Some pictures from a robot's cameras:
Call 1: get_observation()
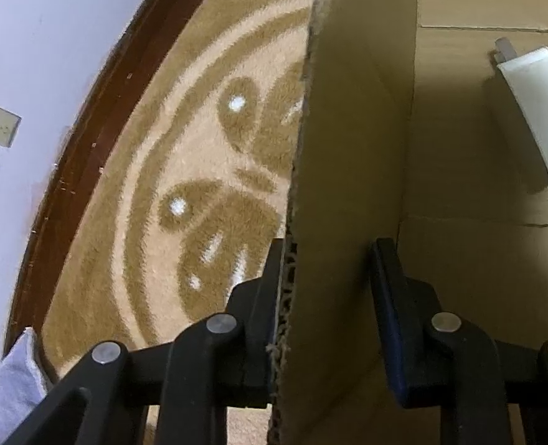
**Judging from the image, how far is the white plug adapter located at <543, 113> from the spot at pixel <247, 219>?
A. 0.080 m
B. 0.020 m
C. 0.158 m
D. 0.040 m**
C.

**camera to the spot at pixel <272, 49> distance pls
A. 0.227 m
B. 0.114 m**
A.

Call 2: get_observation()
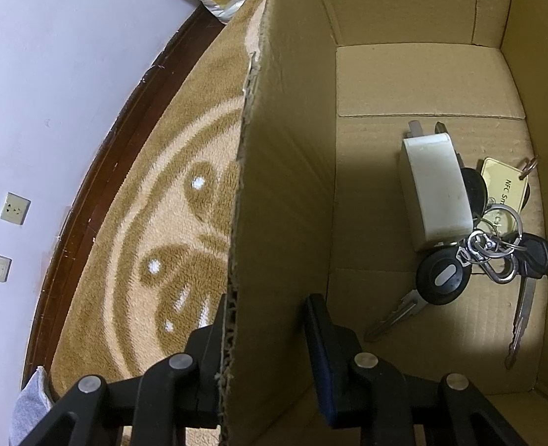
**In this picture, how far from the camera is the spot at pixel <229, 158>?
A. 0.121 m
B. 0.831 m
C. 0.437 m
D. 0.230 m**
D.

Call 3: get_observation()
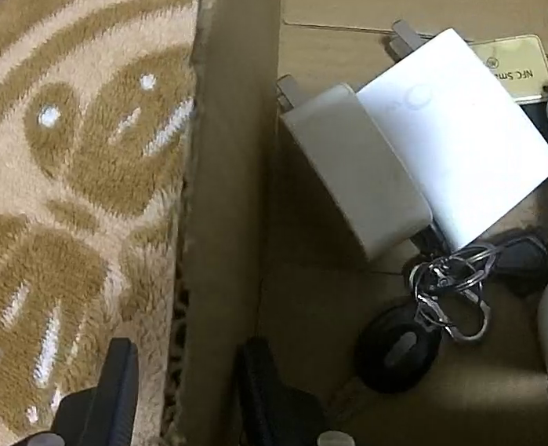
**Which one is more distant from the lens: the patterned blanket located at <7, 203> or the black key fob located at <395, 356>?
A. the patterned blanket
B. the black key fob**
A.

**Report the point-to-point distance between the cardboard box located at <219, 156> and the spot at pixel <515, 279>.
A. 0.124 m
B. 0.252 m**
A.

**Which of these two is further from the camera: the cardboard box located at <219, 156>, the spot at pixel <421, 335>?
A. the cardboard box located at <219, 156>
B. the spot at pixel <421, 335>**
B.

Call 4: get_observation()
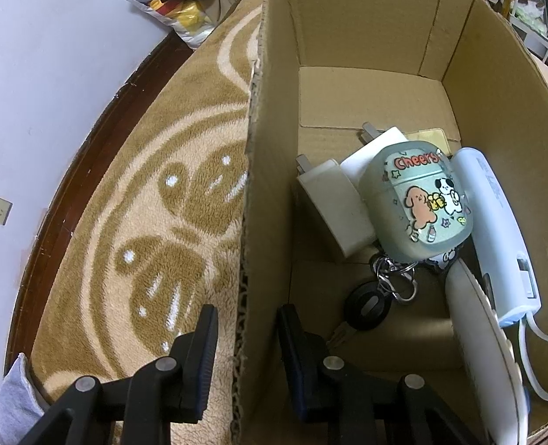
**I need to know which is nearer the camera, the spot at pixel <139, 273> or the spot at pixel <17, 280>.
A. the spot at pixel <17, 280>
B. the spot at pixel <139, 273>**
B.

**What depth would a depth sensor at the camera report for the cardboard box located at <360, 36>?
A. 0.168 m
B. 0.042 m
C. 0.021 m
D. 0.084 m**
A.

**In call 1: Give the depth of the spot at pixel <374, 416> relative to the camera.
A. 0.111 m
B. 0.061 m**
A.

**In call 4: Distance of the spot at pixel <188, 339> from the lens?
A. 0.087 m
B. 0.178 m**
A.

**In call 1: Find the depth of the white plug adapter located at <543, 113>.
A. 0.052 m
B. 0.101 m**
B.

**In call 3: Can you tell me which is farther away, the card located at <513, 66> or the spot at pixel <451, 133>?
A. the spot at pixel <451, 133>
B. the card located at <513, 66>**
B.

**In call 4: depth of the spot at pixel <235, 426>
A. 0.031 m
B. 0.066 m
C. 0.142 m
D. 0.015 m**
B.

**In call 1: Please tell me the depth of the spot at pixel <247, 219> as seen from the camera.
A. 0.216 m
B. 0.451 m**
A.

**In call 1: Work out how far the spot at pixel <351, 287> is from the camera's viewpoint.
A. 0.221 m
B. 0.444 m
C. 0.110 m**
C.

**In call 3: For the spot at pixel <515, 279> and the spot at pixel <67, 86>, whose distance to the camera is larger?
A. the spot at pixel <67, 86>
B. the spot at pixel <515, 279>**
A.

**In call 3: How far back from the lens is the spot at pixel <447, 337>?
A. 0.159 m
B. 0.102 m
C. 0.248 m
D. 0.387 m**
A.

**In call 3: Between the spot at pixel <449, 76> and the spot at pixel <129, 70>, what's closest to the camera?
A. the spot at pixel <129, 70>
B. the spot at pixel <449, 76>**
B.

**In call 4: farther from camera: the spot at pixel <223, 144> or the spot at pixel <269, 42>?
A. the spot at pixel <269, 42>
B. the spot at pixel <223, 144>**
B.

